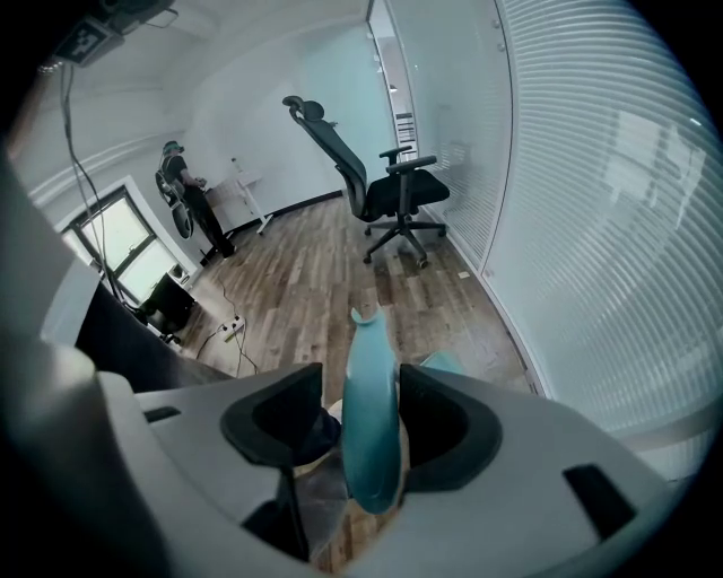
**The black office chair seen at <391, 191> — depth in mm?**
About 927 mm

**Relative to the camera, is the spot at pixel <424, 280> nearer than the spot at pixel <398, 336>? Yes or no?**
No

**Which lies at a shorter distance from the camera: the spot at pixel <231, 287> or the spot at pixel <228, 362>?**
The spot at pixel <228, 362>

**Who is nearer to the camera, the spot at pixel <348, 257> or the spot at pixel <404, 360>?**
The spot at pixel <404, 360>

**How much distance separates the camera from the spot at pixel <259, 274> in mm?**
About 1521 mm

